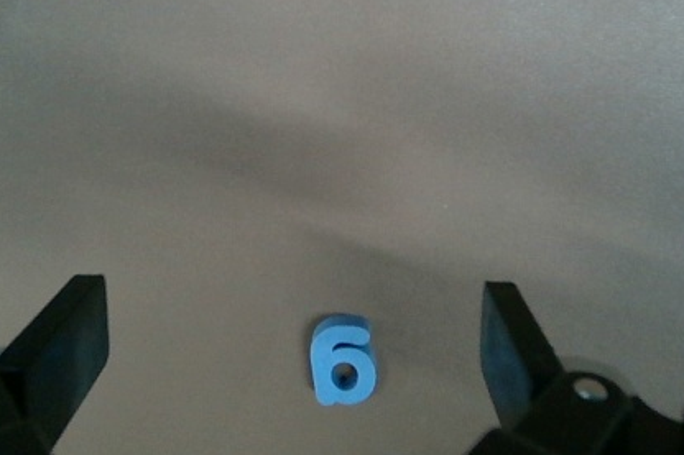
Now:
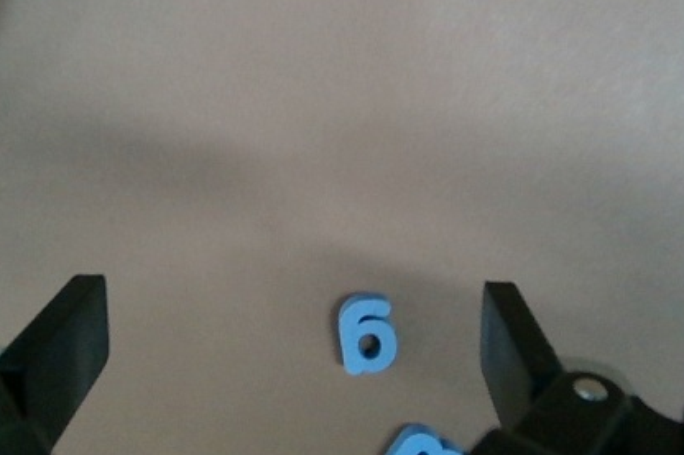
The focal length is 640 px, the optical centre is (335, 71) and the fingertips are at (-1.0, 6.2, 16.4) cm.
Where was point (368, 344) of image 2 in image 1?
[343, 371]
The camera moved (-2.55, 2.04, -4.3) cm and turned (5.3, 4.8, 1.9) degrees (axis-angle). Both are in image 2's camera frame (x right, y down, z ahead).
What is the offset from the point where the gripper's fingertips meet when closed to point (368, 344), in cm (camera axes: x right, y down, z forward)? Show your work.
Same point in image 1: (343, 371)
Lens distortion: small
Without the rotation = (343, 371) rotated by (-5.3, -4.8, -1.9) degrees = (300, 448)
Shift in y = 448 - 344 = 104 px
Pixels from centre = 448 - 71 = 377 px
Depth = (focal length * move down - pixels from centre * move ahead) / shift = (640 * 2.04 - 377 * (-4.3)) / 104 = (1305.6 - (-1621.1)) / 104 = 2926.7 / 104 = 28.1 cm
Right of the camera = (x - centre x) * depth / focal length = (368 - 335) * 28.1 / 640 = 1.4 cm
Down from the camera = (y - centre y) * depth / focal length = (344 - 71) * 28.1 / 640 = 12.0 cm
From the fingertips = (right, down, depth) - fingertips = (1.4, 12.0, 28.1) - (-1.0, 6.2, 16.4) = (2.4, 5.8, 11.7) cm
Between the fingers? no
